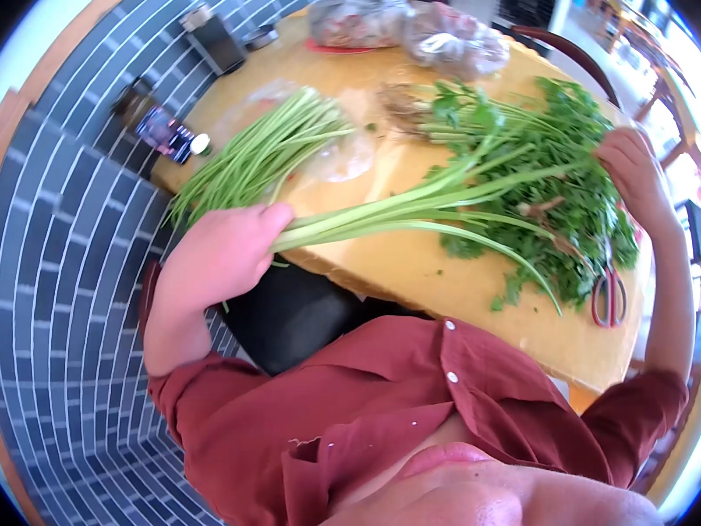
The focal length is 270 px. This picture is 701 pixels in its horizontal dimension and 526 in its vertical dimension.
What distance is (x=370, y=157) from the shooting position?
41.2 cm

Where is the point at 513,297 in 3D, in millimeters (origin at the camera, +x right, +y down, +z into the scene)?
(230, 48, 327)

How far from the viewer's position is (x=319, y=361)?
0.782 feet

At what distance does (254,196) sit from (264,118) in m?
0.135

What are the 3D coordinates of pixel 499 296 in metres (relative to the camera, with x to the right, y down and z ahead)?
(0.209, 0.046, 0.333)

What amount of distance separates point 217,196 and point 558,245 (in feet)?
1.729

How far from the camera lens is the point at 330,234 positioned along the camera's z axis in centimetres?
23.0

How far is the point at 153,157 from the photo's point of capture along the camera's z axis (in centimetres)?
56.0

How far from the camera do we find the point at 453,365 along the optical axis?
242mm

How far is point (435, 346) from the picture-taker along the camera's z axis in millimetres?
263

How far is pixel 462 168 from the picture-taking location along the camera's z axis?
22.1cm

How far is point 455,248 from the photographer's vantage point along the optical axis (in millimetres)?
358

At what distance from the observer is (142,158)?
0.539m

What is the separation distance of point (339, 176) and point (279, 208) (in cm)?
16.7

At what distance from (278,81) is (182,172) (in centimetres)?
30.4

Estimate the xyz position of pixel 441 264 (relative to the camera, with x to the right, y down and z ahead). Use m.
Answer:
(0.129, 0.002, 0.369)
